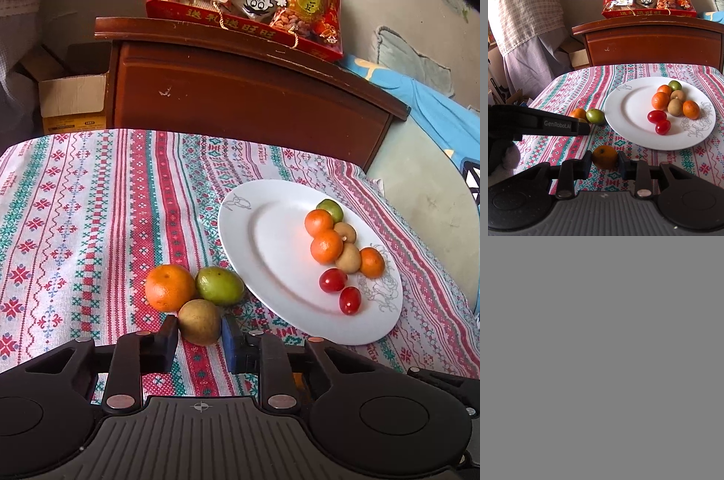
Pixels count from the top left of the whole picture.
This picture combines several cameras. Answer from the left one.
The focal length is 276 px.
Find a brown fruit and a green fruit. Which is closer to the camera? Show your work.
Brown fruit: pixel (199, 321), depth ≈ 16.0 cm
Green fruit: pixel (220, 285), depth ≈ 18.2 cm
Depths: 16.0 < 18.2
Closer: brown fruit
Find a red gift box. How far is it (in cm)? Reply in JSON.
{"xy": [275, 26], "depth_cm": 37.7}
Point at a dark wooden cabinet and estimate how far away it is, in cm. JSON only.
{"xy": [238, 92], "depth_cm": 31.4}
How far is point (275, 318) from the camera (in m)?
0.20
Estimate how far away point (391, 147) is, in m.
0.38
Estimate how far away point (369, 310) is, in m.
0.21
